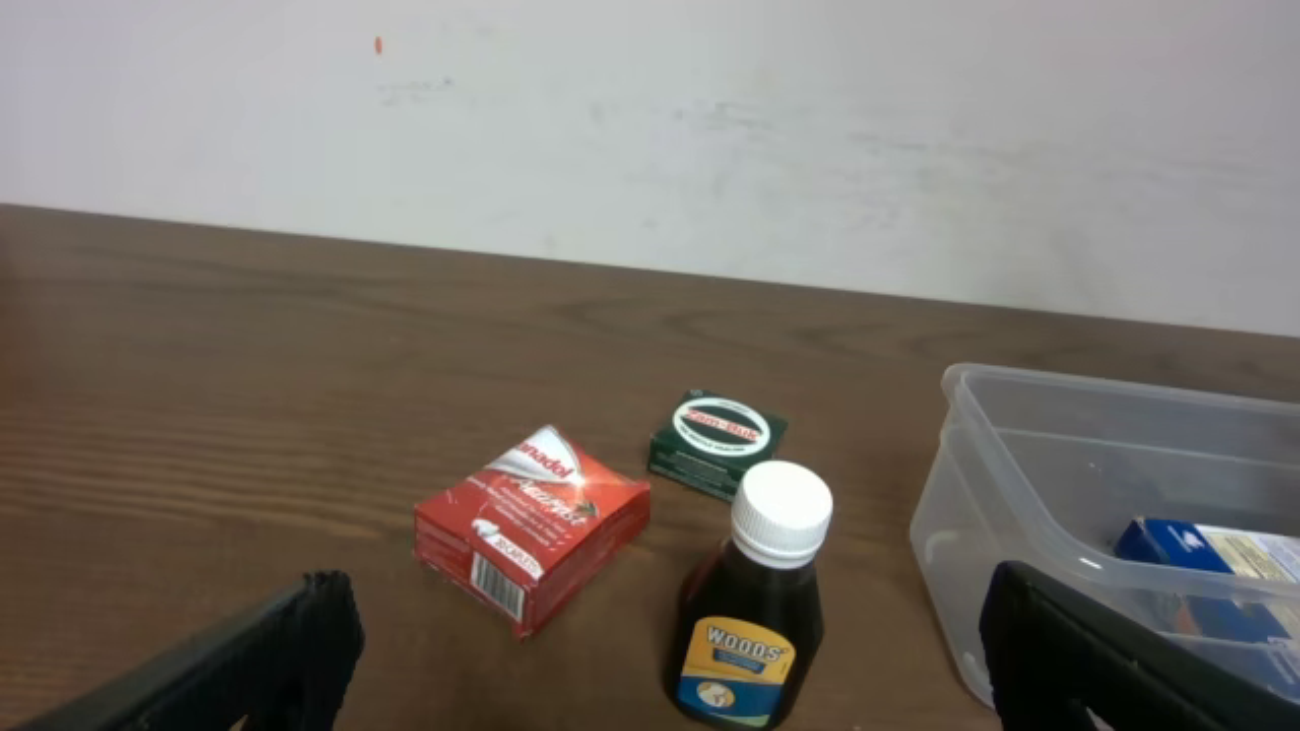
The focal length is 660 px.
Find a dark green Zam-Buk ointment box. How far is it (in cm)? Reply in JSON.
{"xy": [720, 437], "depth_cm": 37.0}
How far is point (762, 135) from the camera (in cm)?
55.4
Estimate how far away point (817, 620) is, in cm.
22.6
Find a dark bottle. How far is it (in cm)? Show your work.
Position in the image: (746, 638)
Edge pixels: (687, 581), (818, 608)
Size in pixels = √((818 − 687)² + (608 − 581)²) = 134 px
Physical size ≈ 4.7 cm
Distance from the camera = focal length × physical size ÷ size in pixels = 660 × 4.7 ÷ 134 = 23.1 cm
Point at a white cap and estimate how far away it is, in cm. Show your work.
Position in the image: (783, 504)
Edge pixels: (765, 562), (797, 466)
Size in pixels = √((797 − 765)² + (562 − 466)²) = 101 px
Physical size ≈ 3.2 cm
Distance from the camera = focal length × physical size ÷ size in pixels = 660 × 3.2 ÷ 101 = 20.9 cm
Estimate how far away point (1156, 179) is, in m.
0.574
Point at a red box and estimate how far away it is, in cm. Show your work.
Position in the image: (521, 530)
Edge pixels: (461, 583), (589, 458)
Size in pixels = √((589 − 461)² + (583 − 458)²) = 179 px
Physical size ≈ 8.0 cm
Distance from the camera = focal length × physical size ÷ size in pixels = 660 × 8.0 ÷ 179 = 29.5 cm
